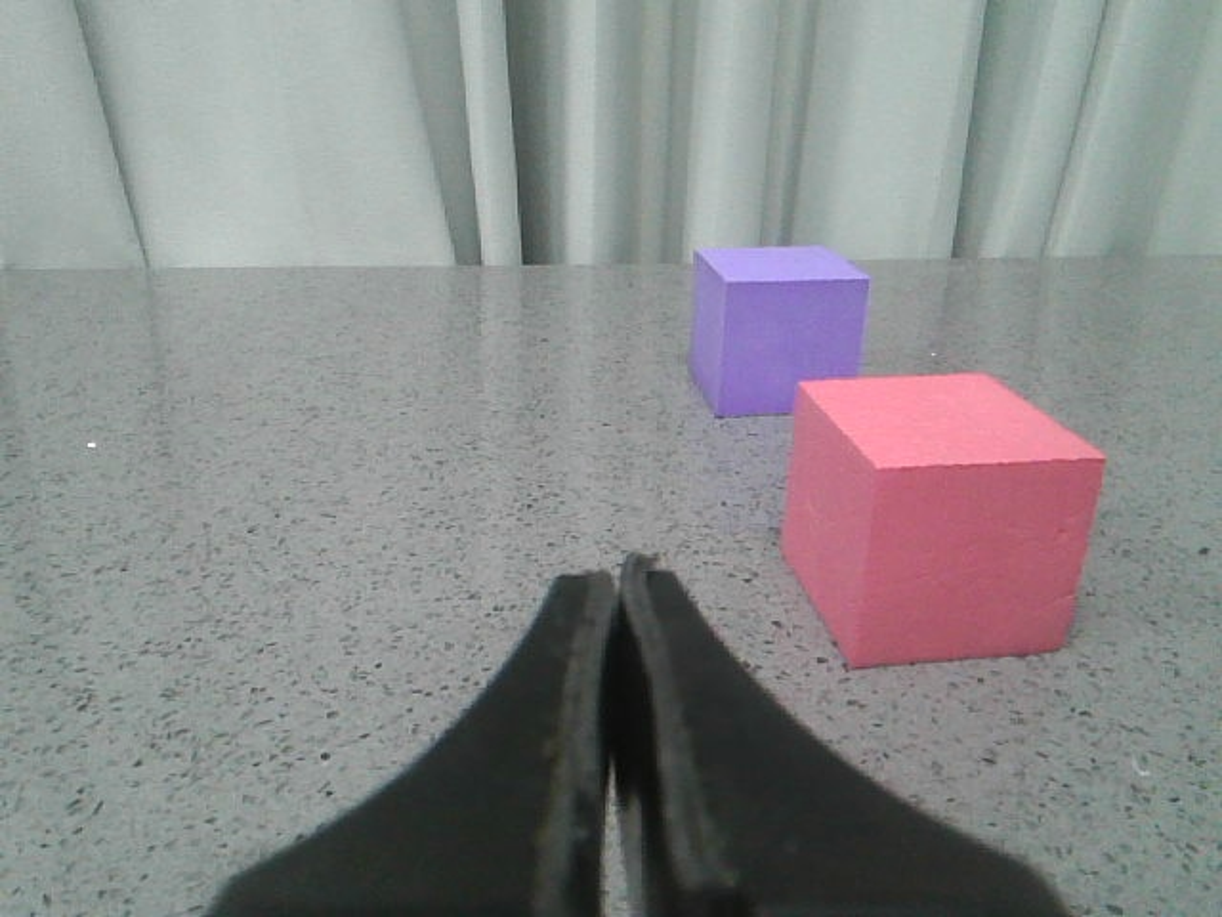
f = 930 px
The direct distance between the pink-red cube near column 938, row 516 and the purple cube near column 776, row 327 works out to seventeen centimetres.
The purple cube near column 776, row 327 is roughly eight centimetres across.
